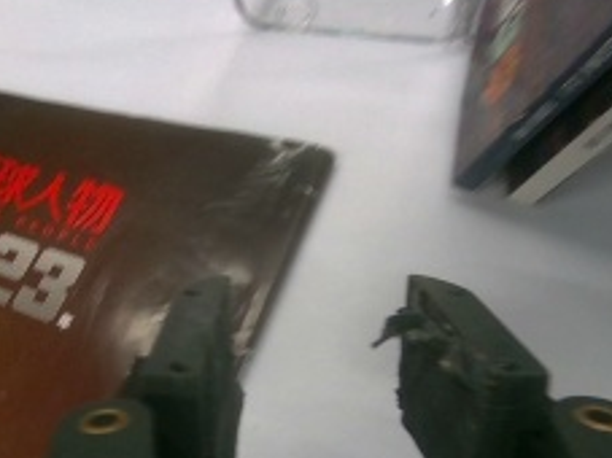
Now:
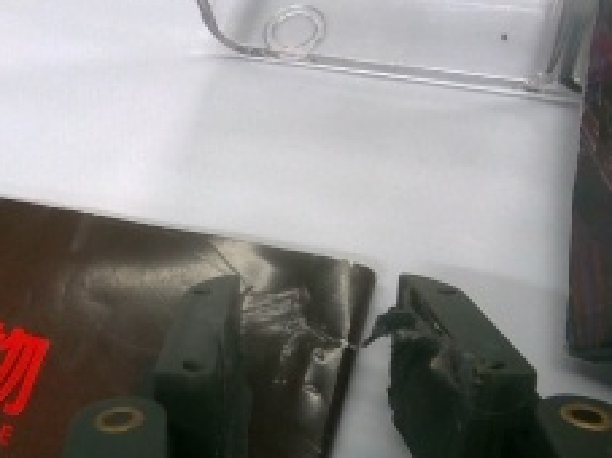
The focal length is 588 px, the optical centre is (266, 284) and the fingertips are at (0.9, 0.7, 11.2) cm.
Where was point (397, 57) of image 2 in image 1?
[363, 26]
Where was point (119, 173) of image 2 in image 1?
[176, 100]
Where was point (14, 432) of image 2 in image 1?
[96, 243]
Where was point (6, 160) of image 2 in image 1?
[101, 91]
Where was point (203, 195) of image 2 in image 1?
[230, 113]
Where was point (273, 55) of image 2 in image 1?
[282, 29]
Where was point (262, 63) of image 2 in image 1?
[274, 35]
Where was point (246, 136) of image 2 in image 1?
[260, 78]
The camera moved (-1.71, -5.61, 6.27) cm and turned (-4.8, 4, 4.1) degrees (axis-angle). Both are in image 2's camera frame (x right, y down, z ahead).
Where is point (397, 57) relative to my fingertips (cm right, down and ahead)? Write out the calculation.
Same point in image 1: (363, 26)
Lens distortion: small
Without the rotation = (363, 26) rotated by (4.8, -4, -4.1) degrees = (303, -38)
Shift in y = -38 - 57 = -95 px
Pixels from centre = -38 - 284 = -322 px
Depth = (focal length * move down - pixels from centre * move ahead) / shift = (588 * (-5.61) - (-322) * 6.27) / (-95) = (-3298.68 - (-2018.94)) / (-95) = -1279.74 / (-95) = 13.5 cm
Right of the camera = (x - centre x) * depth / focal length = (397 - 266) * 13.5 / 588 = 3.0 cm
Down from the camera = (y - centre y) * depth / focal length = (57 - 284) * 13.5 / 588 = -5.2 cm
Offset = (right, down, depth) - fingertips = (3.0, -5.2, 13.5) - (0.9, 0.7, 11.2) = (2.1, -5.9, 2.3) cm
Between the fingers? no
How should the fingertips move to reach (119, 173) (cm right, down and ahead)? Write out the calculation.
Same point in image 1: (176, 100)
Lens distortion: small
Without the rotation = (176, 100) rotated by (4.8, -4, -4.1) degrees = (115, 50)
Shift in y = 50 - 173 = -123 px
Pixels from centre = 50 - 284 = -234 px
Depth = (focal length * move down - pixels from centre * move ahead) / shift = (588 * (-5.61) - (-234) * 6.27) / (-123) = (-3298.68 - (-1467.18)) / (-123) = -1831.5 / (-123) = 14.9 cm
Right of the camera = (x - centre x) * depth / focal length = (119 - 266) * 14.9 / 588 = -3.7 cm
Down from the camera = (y - centre y) * depth / focal length = (173 - 284) * 14.9 / 588 = -2.8 cm
Offset = (right, down, depth) - fingertips = (-3.7, -2.8, 14.9) - (0.9, 0.7, 11.2) = (-4.6, -3.5, 3.7) cm
Between the fingers? no
